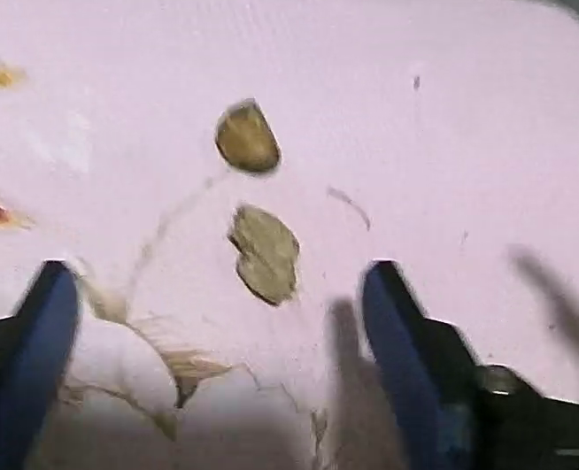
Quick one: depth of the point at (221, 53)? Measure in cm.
Roughly 17.6 centimetres from the viewpoint.
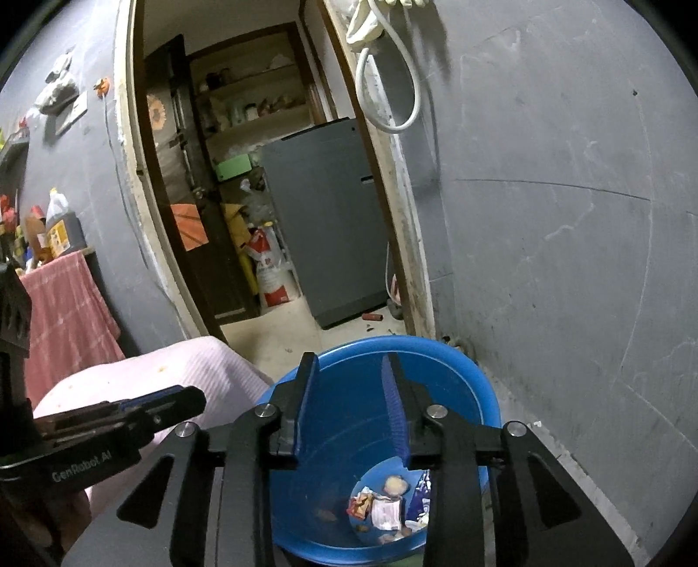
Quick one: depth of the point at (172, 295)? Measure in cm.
Roughly 66.9 centimetres from the viewpoint.
